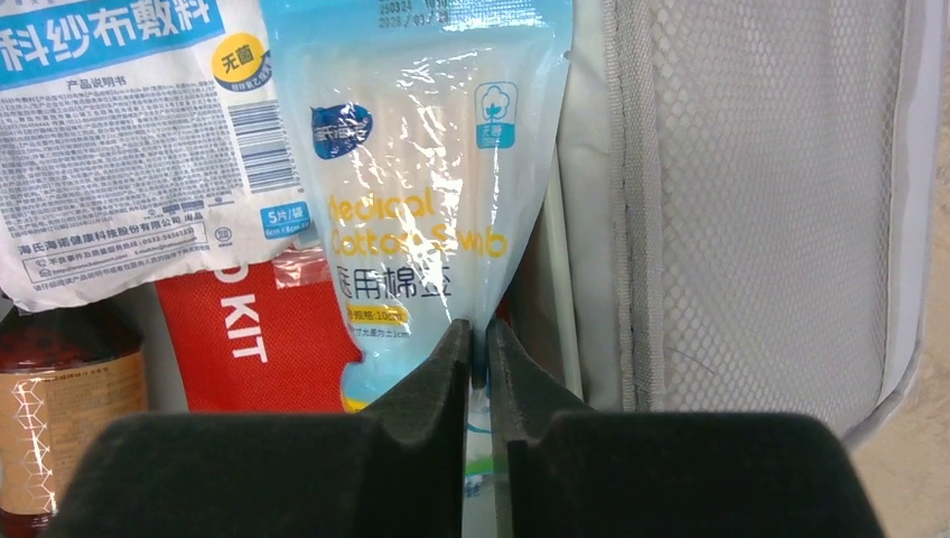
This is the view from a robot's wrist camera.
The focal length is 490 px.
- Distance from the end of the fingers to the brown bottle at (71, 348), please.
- 5.3 inches
